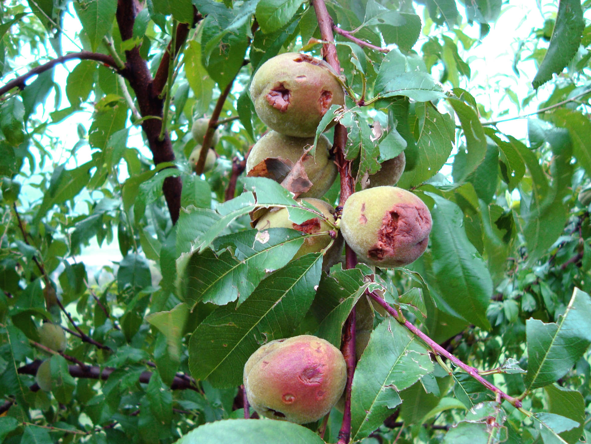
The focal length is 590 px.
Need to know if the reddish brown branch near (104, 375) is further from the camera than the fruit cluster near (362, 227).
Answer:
yes
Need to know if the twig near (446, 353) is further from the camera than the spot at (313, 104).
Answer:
no
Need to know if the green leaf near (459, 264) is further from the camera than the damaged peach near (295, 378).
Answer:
yes
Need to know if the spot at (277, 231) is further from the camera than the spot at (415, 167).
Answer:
no
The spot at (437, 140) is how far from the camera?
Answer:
0.363m
